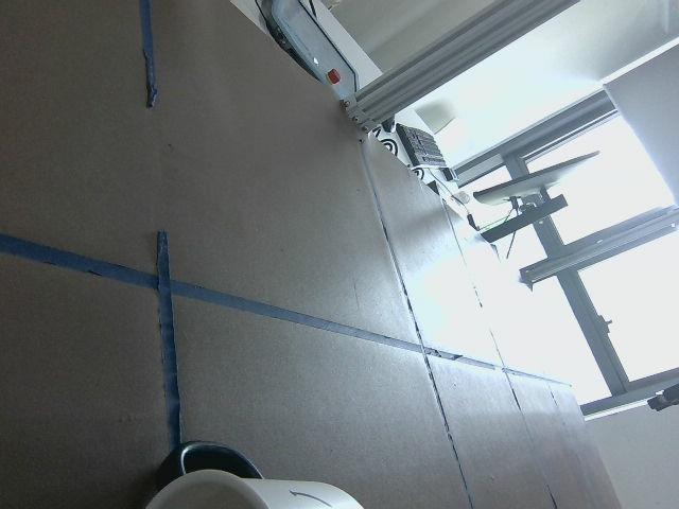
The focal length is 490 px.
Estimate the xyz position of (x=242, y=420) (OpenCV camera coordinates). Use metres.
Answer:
(-0.061, 0.102, 0.309)

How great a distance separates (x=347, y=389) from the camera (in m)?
0.432

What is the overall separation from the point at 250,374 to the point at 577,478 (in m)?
1.005

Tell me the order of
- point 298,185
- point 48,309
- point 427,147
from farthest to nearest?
point 427,147, point 298,185, point 48,309

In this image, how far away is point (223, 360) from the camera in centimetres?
31.8

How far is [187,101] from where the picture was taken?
0.410 metres

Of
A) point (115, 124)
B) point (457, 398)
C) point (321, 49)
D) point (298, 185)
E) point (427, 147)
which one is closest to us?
point (115, 124)

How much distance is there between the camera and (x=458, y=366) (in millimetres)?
714

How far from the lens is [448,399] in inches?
24.51

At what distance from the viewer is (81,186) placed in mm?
281

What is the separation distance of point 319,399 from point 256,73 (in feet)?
1.196

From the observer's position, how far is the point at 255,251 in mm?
401

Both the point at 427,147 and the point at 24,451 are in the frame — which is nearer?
the point at 24,451

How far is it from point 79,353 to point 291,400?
0.162 metres

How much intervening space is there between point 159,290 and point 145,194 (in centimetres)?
6.8

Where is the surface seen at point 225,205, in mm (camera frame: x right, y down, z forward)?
(-91, -42, 392)

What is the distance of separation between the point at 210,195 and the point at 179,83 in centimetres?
10.8

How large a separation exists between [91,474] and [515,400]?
0.821 m

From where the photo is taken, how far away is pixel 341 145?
68.2 centimetres

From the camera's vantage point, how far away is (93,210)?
0.922ft

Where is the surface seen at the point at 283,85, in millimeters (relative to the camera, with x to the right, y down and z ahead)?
(-69, -210, 602)

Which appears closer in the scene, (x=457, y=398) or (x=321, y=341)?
(x=321, y=341)

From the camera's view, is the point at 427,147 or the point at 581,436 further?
the point at 427,147
